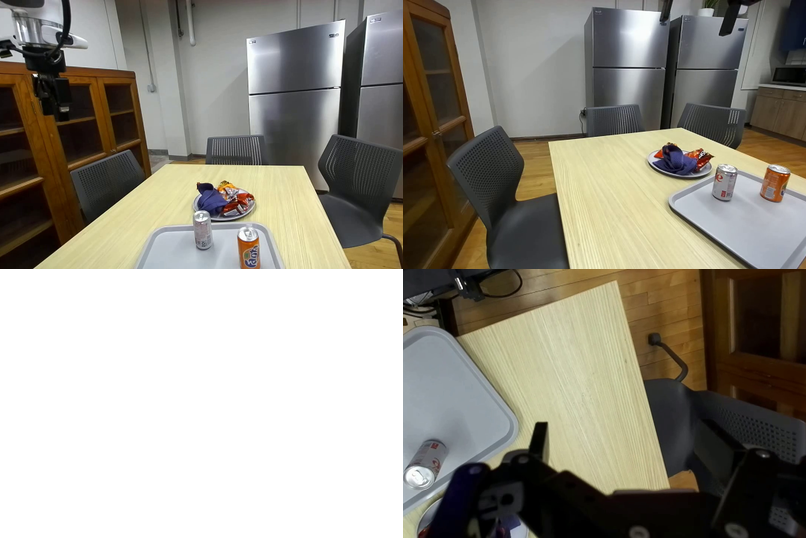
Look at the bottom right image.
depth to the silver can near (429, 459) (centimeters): 52.7
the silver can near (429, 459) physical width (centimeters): 5.5
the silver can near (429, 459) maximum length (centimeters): 10.5
